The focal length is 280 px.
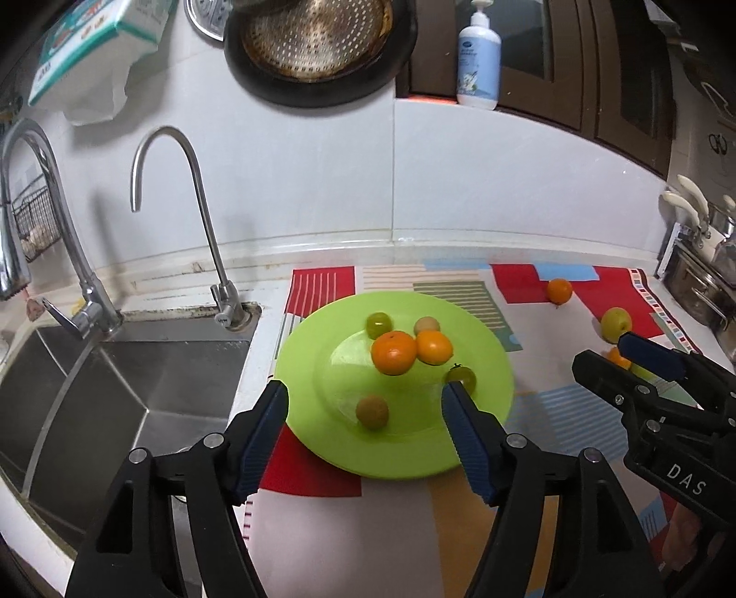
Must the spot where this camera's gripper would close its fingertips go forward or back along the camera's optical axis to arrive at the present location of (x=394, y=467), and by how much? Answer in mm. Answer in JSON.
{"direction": "forward", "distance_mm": 50}

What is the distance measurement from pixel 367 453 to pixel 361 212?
0.31m

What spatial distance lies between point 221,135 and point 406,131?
24.5 cm

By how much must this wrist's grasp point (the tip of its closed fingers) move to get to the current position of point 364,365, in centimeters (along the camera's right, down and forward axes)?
(0.0, 1.7, 14.3)

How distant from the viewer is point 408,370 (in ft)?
0.88

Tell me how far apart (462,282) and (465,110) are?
0.24 m

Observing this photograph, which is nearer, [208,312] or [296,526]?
[296,526]

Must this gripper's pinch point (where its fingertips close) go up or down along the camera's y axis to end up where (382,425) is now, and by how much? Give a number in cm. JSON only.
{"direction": "down", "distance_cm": 5.6}

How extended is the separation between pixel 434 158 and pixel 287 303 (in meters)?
0.27

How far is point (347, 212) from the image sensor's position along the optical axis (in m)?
0.38

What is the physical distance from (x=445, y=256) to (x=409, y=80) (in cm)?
28.5

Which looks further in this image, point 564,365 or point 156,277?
point 156,277

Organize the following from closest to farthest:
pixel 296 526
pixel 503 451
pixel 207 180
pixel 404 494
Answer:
pixel 503 451
pixel 296 526
pixel 404 494
pixel 207 180

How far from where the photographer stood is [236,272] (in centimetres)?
40.4

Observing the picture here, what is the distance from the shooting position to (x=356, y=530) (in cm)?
15.5

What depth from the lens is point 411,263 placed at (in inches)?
16.23

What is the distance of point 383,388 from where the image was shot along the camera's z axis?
252 mm

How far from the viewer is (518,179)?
0.35 m

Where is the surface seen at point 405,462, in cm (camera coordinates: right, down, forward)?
(2.9, 11.0, 18.4)

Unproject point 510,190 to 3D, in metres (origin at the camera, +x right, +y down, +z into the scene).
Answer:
(0.220, -0.184, 0.358)

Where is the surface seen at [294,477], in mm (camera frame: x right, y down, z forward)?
(-53, 125, 183)

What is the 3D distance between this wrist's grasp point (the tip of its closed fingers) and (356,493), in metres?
0.11

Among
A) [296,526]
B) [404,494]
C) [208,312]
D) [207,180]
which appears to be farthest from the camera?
[208,312]

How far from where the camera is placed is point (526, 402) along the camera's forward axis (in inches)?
9.15

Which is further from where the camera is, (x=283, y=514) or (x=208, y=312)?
(x=208, y=312)

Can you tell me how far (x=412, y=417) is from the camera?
0.742 ft

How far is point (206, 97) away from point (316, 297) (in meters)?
0.32
